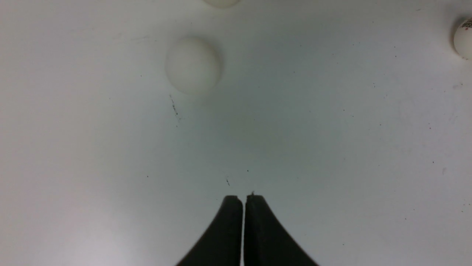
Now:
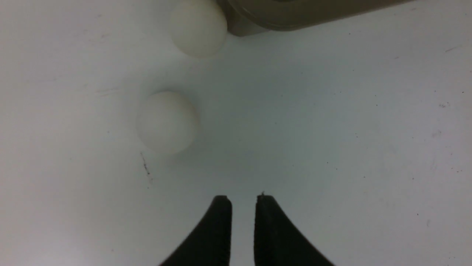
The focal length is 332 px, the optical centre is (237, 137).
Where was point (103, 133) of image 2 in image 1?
[136, 76]
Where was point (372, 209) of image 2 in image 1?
[388, 154]
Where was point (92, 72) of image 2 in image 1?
[126, 21]
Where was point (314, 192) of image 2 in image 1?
[330, 136]
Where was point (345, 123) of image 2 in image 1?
[364, 71]
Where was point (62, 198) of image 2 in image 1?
[104, 132]
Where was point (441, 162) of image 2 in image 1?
[461, 112]
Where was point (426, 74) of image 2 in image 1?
[451, 23]
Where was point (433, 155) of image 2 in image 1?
[454, 104]
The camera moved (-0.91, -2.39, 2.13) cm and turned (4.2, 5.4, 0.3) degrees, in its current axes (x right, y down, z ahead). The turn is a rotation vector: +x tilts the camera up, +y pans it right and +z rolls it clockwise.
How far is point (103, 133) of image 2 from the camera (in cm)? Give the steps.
In image 1: (136, 76)
Lens distortion: small
With the camera's turn undone = (136, 76) rotated by (-4.2, -5.4, -0.3) degrees = (102, 100)
Parallax in y = 100 - 133 = -33 px
Pixels from centre = 100 - 137 = -37 px
Depth = (focal length * move down - pixels from centre * move ahead) / parallax = (332 * (-2.39) - (-37) * 2.13) / (-33) = (-793.48 - (-78.81)) / (-33) = -714.67 / (-33) = 21.7 cm
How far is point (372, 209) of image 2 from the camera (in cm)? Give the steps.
In image 1: (388, 154)
Lens distortion: small
With the camera's turn undone = (388, 154) rotated by (-4.2, -5.4, -0.3) degrees = (353, 177)
Parallax in y = 177 - 209 = -32 px
Pixels from centre = 177 - 137 = 40 px
Depth = (focal length * move down - pixels from centre * move ahead) / parallax = (332 * (-2.39) - 40 * 2.13) / (-32) = (-793.48 - 85.2) / (-32) = -878.68 / (-32) = 27.5 cm
